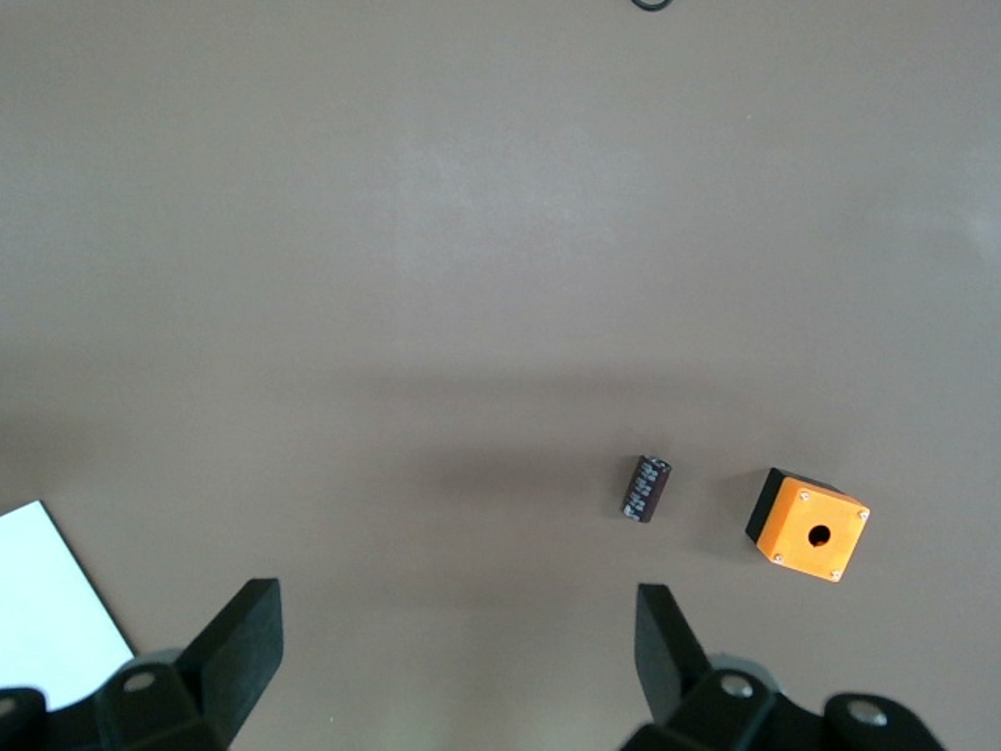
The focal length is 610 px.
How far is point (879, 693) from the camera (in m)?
0.654
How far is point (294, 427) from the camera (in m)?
0.612
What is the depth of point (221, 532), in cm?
63.3
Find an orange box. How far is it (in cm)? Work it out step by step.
Pixel: (809, 524)
Endpoints: (789, 568), (822, 487)
Size in the image = √((822 − 789)² + (568 − 487)²) = 87 px
Real size ≈ 8.2 cm
Distance from the camera = focal length × real size ÷ size in the image = 610 × 8.2 ÷ 87 = 57.5 cm
